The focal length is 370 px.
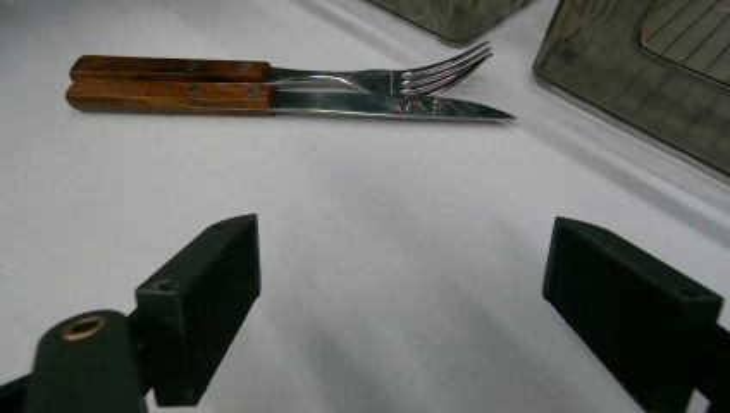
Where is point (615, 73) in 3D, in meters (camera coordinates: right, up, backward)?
(0.102, 0.055, -0.151)

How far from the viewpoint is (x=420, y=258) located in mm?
129

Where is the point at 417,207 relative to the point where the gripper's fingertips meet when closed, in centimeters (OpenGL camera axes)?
(1.1, 0.8, -2.9)

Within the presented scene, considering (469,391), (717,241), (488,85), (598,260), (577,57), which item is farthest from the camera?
(488,85)

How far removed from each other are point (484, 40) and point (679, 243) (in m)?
0.134

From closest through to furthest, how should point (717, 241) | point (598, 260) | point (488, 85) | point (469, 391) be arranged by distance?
point (598, 260)
point (469, 391)
point (717, 241)
point (488, 85)

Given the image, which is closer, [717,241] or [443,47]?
[717,241]

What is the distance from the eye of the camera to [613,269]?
72 mm

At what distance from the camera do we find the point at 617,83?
0.153 m

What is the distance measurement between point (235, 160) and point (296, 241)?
1.95 inches

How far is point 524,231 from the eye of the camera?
0.439 feet

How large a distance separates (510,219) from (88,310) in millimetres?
148

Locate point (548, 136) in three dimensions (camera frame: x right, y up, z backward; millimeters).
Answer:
(79, 31, -160)

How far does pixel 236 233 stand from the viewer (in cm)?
7.6

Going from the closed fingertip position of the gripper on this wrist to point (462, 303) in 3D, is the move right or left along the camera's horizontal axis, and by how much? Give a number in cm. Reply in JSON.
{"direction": "right", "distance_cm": 2.2}

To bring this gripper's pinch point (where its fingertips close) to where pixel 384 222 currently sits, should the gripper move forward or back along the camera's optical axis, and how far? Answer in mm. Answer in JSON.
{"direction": "forward", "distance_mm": 25}

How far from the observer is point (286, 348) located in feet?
0.371

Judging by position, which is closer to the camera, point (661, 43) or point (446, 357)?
point (446, 357)

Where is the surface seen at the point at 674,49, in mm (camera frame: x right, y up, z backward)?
(111, 57, -132)

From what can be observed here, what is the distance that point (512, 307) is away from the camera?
0.118m

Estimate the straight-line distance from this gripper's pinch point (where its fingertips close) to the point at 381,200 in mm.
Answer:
33

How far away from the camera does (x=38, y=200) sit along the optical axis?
5.82 inches

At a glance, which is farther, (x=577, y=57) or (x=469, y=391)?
(x=577, y=57)

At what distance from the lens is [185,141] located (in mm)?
164

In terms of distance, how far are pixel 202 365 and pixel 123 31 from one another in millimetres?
233

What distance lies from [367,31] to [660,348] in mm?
197

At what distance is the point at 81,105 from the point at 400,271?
6.48 inches
